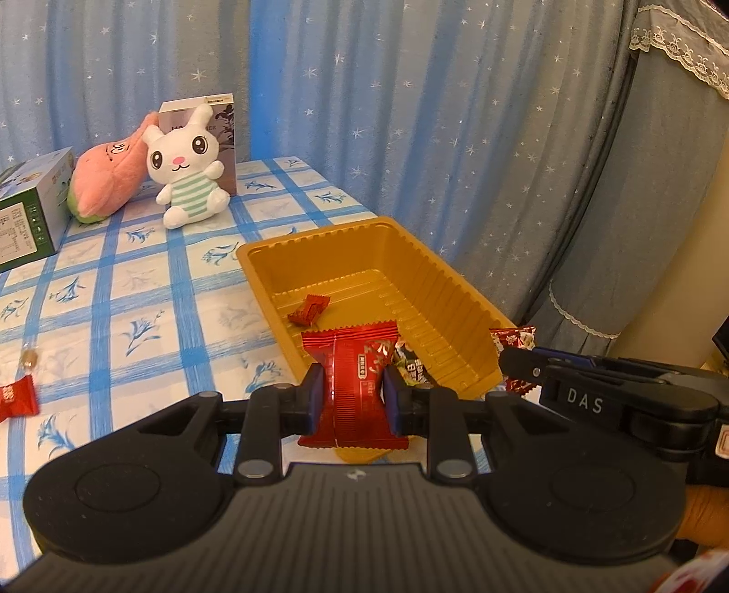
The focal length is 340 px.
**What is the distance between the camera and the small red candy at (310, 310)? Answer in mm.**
373 mm

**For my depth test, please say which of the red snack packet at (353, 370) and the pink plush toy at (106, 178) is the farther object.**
The pink plush toy

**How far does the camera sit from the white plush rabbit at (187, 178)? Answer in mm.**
465 mm

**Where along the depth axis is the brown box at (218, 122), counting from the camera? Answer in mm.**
500 mm

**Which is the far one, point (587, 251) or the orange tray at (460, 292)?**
Point (587, 251)

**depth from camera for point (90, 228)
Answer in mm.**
477 mm

